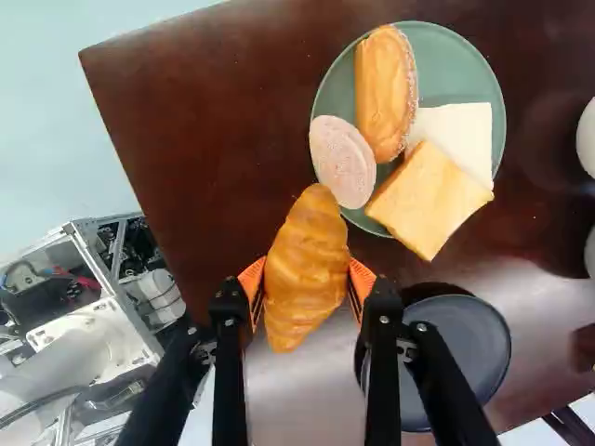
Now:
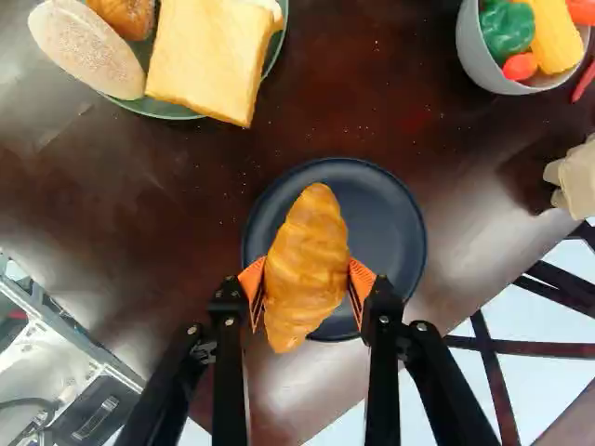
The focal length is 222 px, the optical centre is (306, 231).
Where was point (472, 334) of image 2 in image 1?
hidden
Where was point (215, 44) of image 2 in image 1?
[439, 200]
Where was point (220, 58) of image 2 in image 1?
[438, 211]
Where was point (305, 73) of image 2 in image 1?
[474, 223]
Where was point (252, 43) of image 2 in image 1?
[466, 210]
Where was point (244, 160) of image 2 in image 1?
[400, 272]
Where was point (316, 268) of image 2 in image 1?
moved
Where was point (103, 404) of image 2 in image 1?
[129, 387]
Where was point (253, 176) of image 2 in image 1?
[400, 285]
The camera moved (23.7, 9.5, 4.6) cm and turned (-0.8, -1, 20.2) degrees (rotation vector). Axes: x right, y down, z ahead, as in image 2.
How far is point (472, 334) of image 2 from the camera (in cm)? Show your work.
Same point in image 1: hidden, so can't triangulate
Estimated depth ≈ 54.2 cm
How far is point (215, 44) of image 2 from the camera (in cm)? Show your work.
Same point in image 1: (439, 200)
Lens distortion: small
With the camera's turn undone = (439, 200) rotated by (0.8, 1, -20.2) degrees = (425, 151)
Disparity in x = 425 - 215 = 210 px
Pixels from centre = 425 - 306 = 119 px
Depth = (focal length · move right - pixels from centre · move ahead) / disparity = (222 · 23.7 - 119 · 4.6) / 210 = (5261.4 - 547.4) / 210 = 4714 / 210 = 22.4 cm
